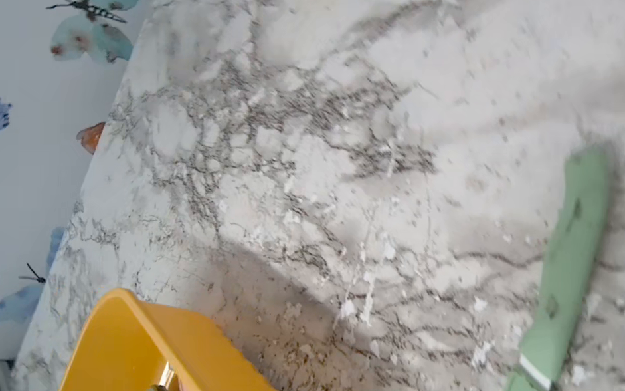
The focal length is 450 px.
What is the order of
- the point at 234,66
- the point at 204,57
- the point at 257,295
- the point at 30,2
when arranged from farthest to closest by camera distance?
1. the point at 30,2
2. the point at 204,57
3. the point at 234,66
4. the point at 257,295

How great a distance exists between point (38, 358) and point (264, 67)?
17.58 inches

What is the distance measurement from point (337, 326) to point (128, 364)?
0.617 ft

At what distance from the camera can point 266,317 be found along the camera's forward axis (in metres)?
0.312

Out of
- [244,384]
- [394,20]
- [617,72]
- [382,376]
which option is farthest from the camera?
[394,20]

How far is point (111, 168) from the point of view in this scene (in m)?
0.595

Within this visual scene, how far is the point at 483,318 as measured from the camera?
0.641 feet

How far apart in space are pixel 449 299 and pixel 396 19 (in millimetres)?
176

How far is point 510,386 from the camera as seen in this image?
0.172 metres

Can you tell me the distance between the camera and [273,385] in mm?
289

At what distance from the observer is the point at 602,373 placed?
5.98 inches

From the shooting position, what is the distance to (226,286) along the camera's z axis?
35.6cm

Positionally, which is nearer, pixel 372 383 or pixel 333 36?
pixel 372 383

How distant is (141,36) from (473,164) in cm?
55.2

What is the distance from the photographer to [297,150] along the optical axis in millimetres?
335

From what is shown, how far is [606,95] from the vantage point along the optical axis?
0.177 metres

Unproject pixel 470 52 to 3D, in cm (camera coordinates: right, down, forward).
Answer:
(8.9, -7.5, 23.9)

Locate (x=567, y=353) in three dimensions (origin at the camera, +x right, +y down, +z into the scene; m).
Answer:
(0.101, 0.059, 0.161)

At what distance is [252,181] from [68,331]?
1.088ft

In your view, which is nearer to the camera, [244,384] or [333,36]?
[244,384]

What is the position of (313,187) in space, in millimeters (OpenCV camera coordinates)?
(4, -5, 310)

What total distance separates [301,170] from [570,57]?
18.8 centimetres

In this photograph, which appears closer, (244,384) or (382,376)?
(382,376)
